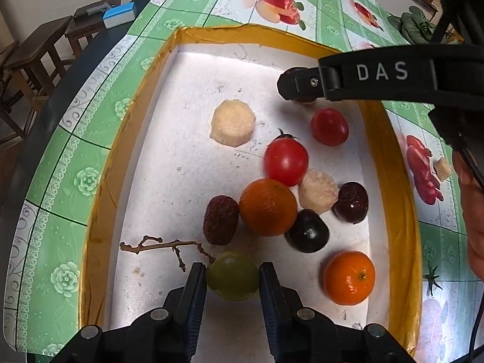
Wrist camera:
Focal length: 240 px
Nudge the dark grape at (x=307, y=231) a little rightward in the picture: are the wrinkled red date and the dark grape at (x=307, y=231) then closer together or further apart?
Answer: Further apart
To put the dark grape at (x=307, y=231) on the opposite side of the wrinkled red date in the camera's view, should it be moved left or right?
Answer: Left
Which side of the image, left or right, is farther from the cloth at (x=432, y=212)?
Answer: Left
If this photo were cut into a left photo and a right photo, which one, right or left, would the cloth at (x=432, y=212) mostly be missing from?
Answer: Left
